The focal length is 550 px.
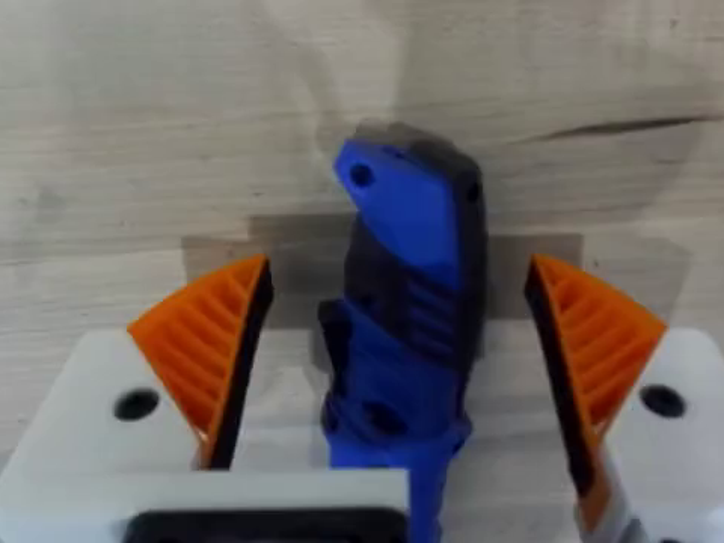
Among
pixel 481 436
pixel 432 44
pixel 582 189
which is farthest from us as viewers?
pixel 481 436

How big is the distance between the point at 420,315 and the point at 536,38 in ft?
0.30

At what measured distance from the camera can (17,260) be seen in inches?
8.05

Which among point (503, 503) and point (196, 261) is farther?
point (503, 503)

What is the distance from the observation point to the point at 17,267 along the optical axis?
0.21 metres

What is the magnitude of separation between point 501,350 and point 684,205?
0.09 meters

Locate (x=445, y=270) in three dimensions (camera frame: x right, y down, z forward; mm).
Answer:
(25, 0, 163)

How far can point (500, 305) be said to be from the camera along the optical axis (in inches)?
8.23

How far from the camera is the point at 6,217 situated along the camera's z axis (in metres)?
0.20

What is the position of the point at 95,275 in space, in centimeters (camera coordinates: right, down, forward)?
(-9.7, 0.1, 20.7)

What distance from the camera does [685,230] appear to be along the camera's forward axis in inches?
7.59

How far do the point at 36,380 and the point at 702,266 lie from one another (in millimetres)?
264

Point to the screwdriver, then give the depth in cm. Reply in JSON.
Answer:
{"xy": [408, 364], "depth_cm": 17.7}

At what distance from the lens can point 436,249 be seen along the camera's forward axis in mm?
160

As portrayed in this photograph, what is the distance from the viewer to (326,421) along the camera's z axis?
0.698 ft

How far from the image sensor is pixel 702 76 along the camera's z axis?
169 mm

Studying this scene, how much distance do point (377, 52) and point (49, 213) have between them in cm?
12.6

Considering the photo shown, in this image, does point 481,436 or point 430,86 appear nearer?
point 430,86
